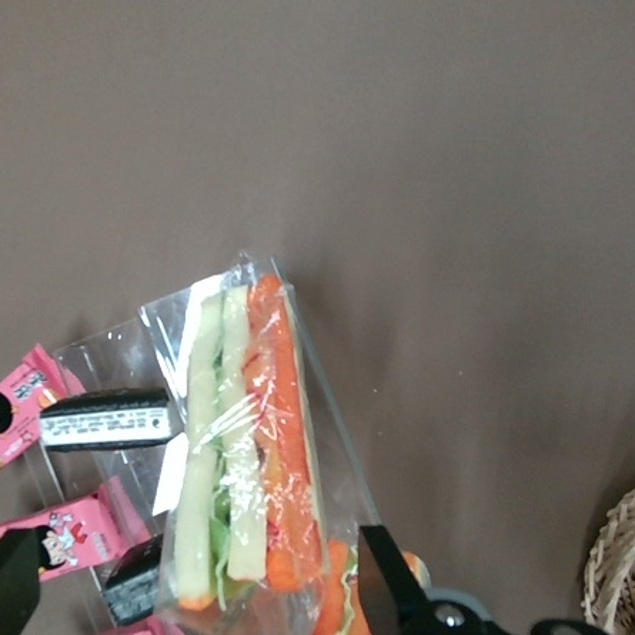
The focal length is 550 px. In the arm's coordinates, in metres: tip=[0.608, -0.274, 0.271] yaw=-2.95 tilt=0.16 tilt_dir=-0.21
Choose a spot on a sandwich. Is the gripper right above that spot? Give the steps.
Sandwich: pixel (249, 444)
Where the gripper would land: (230, 481)
Gap right in the image ≈ 0.006 m
Gap up in the image ≈ 0.010 m
Image right, in the arm's axes = (cos(yaw), sin(yaw)) = (cos(-2.95), sin(-2.95)) = (-0.982, -0.190)
Image up, in the arm's axes = (-sin(yaw), cos(yaw)) = (0.190, -0.982)
Move = gap right × image right + gap up × image up = 0.006 × (-0.982, -0.190) + 0.010 × (0.190, -0.982) = (-0.004, -0.011) m
Target = tip + move = (0.608, -0.274) + (-0.004, -0.011) = (0.604, -0.285) m
Length of the move = √((-0.004)² + (-0.011)²) = 0.012 m
Lined up (within 0.02 m)? 0.012 < 0.02, so yes
